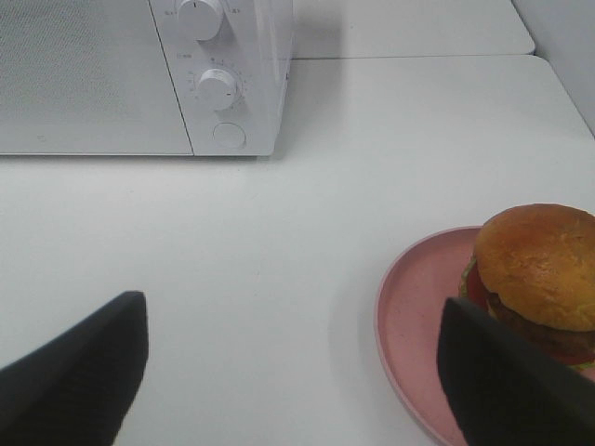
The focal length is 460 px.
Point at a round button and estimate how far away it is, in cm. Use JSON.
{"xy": [228, 134], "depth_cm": 50.9}
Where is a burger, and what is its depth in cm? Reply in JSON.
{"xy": [530, 273], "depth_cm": 26.9}
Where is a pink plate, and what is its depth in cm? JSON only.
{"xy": [422, 278], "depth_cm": 38.9}
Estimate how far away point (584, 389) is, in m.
0.078
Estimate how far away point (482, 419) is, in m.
0.097
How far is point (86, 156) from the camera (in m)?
0.556
